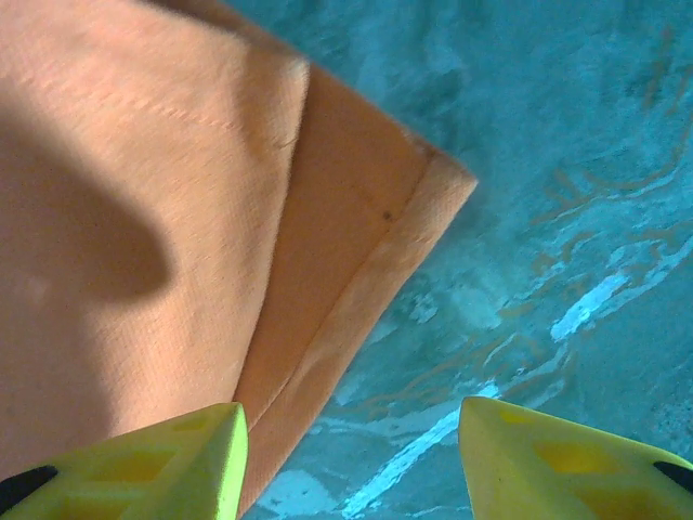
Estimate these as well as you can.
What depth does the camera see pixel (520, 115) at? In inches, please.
4.2 inches
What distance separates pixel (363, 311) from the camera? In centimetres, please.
12.7 centimetres
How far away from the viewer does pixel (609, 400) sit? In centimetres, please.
12.2 centimetres
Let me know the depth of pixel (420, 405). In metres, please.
0.134 metres
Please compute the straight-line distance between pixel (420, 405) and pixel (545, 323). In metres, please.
0.046 metres
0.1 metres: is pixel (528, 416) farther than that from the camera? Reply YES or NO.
NO
